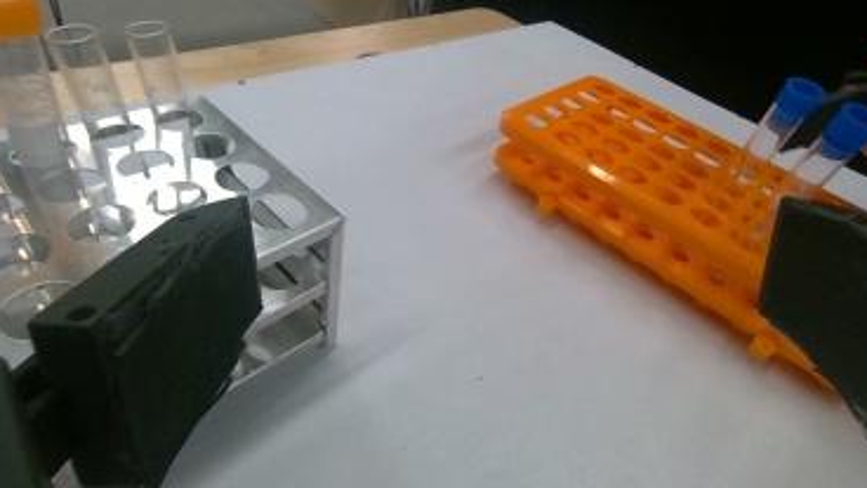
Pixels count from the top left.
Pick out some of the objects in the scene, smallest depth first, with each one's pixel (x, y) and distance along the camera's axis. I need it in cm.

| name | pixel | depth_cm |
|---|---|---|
| clear glass test tube | [76, 50] | 16.5 |
| clear glass test tube | [154, 55] | 18.6 |
| orange test tube rack | [642, 177] | 29.5 |

